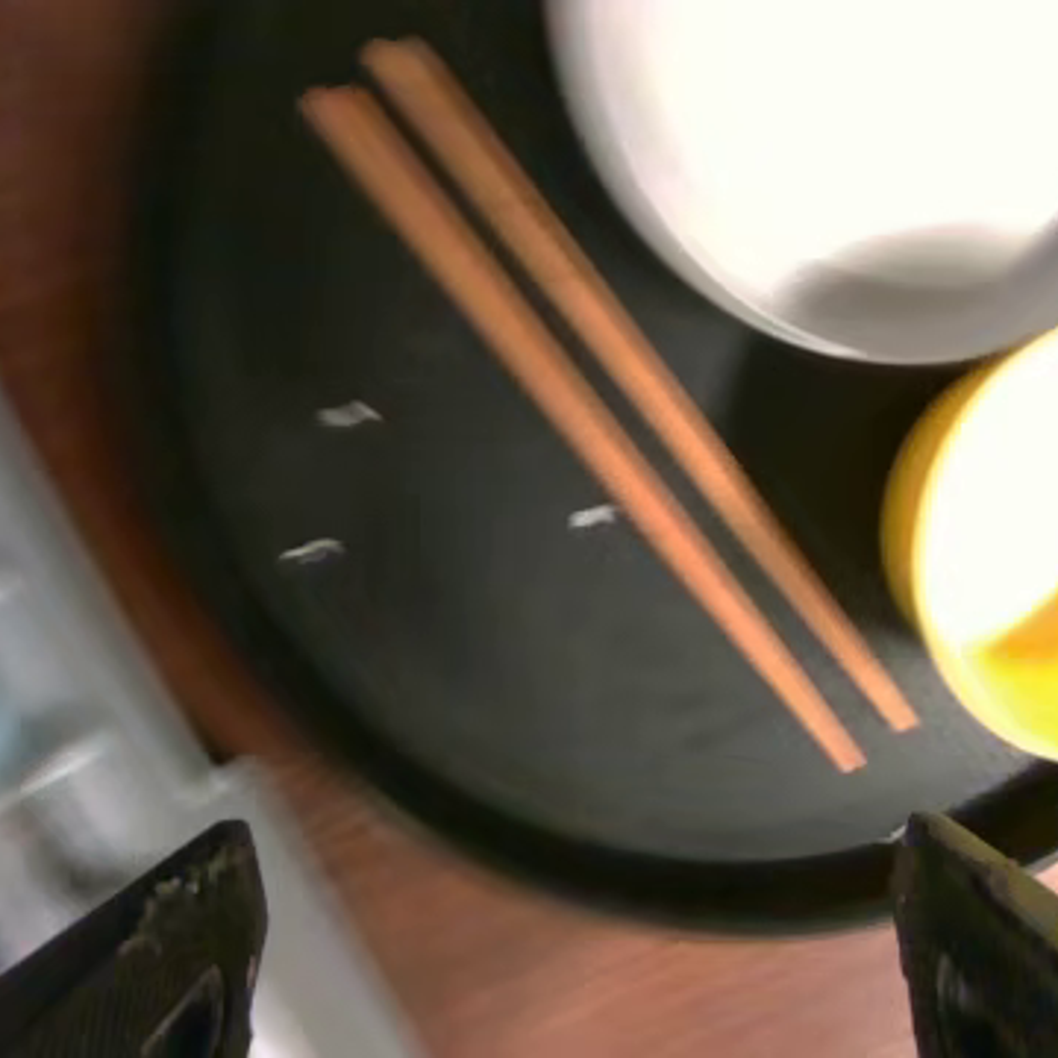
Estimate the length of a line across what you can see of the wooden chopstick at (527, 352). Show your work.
Actual size ~ 24.5 cm
Edge pixels: (324, 89), (849, 769)
Apparent size = sqrt((849 - 324)**2 + (769 - 89)**2) = 859 px
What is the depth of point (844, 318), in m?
0.27
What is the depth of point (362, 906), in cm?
28.9
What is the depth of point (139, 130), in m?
0.24
